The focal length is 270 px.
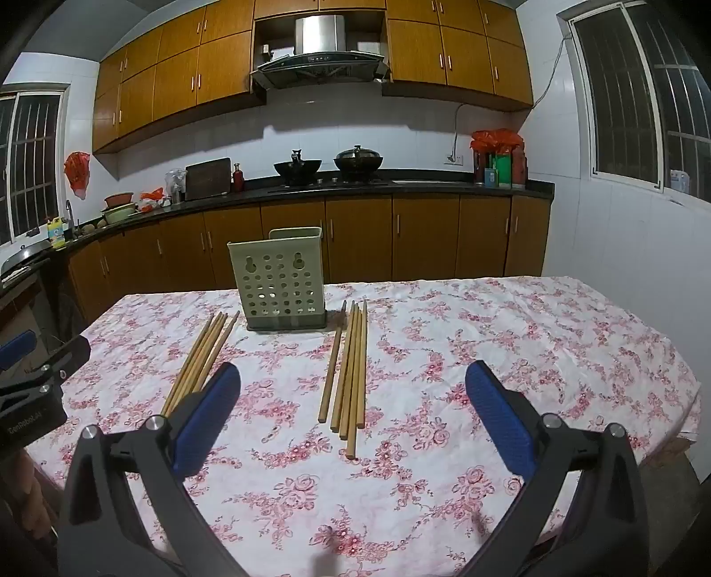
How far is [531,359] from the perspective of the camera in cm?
30.8

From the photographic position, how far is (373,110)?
1735mm

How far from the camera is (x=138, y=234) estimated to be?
1.447m

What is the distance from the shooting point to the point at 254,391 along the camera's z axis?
0.288 meters

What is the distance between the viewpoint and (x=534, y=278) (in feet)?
1.897

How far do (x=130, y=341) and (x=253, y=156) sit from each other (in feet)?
6.171

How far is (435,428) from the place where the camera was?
23.3 centimetres

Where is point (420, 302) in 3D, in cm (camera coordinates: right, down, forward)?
(12.0, 2.4, 48.4)

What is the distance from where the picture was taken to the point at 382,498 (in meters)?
0.172

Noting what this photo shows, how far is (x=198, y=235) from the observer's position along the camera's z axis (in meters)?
1.494

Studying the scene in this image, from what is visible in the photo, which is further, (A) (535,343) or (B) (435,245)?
(B) (435,245)

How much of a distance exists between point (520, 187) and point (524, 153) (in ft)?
1.066

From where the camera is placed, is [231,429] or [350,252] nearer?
[231,429]

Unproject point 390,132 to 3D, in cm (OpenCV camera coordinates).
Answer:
(27.6, -118.8, 180.7)

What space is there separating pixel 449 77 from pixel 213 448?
2.077 m

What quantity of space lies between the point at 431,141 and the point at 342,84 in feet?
2.696

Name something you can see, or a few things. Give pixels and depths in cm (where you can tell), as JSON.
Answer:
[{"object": "pale green perforated utensil holder", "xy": [282, 283], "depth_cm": 38.4}, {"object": "floral-clothed table", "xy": [489, 355]}]

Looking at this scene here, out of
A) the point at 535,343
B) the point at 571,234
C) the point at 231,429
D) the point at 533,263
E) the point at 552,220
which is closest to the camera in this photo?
the point at 231,429
